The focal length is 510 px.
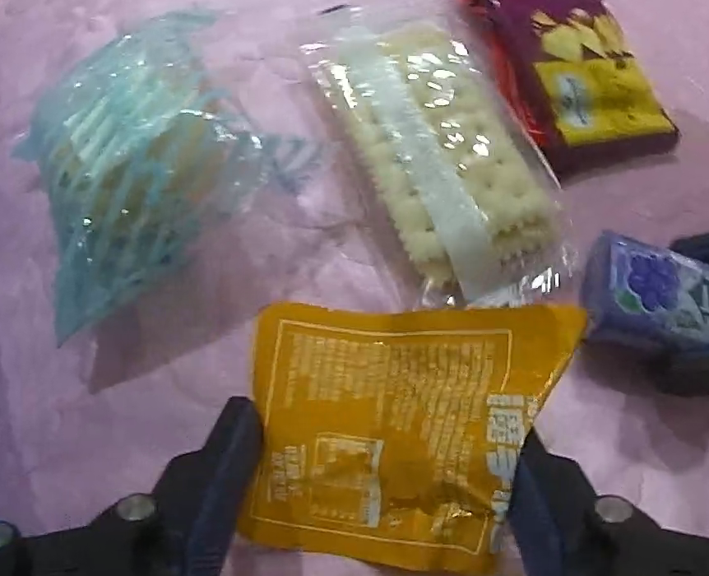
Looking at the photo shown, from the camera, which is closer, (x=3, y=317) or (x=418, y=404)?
(x=418, y=404)

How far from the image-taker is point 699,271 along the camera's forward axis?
0.371 ft

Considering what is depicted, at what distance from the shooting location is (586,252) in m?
0.131

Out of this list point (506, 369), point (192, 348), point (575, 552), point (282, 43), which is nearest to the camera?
point (575, 552)

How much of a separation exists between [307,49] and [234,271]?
0.266ft

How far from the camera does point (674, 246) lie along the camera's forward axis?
130 mm

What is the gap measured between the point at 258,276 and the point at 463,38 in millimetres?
108

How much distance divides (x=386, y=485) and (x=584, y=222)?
0.298ft

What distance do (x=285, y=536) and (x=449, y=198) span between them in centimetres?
9.4

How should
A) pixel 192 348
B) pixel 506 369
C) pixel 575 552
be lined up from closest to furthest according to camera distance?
1. pixel 575 552
2. pixel 506 369
3. pixel 192 348

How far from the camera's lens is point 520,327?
97 mm

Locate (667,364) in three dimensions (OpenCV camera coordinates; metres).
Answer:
(0.083, 0.021, 0.115)

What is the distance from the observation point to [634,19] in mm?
165

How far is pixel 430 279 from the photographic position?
0.128m

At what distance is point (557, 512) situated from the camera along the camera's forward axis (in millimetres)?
77

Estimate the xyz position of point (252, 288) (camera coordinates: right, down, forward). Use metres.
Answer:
(-0.027, 0.000, 0.130)

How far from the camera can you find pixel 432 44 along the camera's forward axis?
15.4 centimetres

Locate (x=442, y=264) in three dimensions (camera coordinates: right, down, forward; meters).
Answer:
(0.022, -0.006, 0.126)

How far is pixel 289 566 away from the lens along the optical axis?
0.108 meters

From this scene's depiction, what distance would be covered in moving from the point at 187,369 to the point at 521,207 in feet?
0.318

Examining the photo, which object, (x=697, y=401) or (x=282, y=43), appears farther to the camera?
(x=282, y=43)

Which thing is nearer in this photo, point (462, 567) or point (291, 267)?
point (462, 567)

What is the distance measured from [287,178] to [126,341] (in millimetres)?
63
